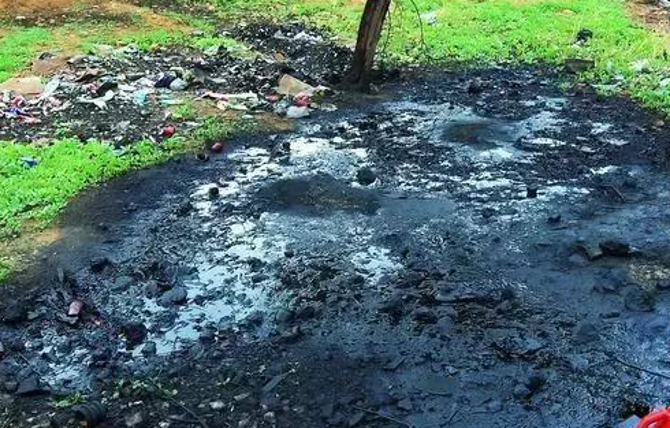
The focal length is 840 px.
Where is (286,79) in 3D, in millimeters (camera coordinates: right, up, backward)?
(-635, 1797, -11374)

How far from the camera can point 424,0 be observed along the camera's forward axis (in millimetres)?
17055

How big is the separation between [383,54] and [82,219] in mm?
7123

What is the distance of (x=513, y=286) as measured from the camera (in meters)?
5.97

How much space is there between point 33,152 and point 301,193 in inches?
119

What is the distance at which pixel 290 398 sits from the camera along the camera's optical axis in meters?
4.89

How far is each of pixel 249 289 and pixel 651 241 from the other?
317cm

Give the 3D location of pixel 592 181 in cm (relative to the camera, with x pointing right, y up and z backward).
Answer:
(250, 32, -797)

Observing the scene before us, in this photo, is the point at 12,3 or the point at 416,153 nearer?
the point at 416,153

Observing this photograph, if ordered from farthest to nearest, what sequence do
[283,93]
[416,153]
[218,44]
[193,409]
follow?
[218,44] → [283,93] → [416,153] → [193,409]

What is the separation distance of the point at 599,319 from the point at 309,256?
91.6 inches

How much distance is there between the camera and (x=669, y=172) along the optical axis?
8.03 m

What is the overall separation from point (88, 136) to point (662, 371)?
273 inches

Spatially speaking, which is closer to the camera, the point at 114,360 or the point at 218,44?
the point at 114,360

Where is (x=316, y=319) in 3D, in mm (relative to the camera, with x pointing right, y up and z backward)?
(-118, -715, -5716)

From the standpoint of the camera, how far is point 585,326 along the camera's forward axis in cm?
539

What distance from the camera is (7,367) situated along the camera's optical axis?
5373 mm

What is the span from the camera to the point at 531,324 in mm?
5457

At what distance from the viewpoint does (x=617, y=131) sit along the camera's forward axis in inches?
372

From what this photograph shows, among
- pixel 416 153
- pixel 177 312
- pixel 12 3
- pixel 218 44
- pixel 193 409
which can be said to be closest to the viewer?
pixel 193 409

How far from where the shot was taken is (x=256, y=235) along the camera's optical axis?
7.14m

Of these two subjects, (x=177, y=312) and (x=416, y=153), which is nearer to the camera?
(x=177, y=312)

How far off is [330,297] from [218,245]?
4.65 ft
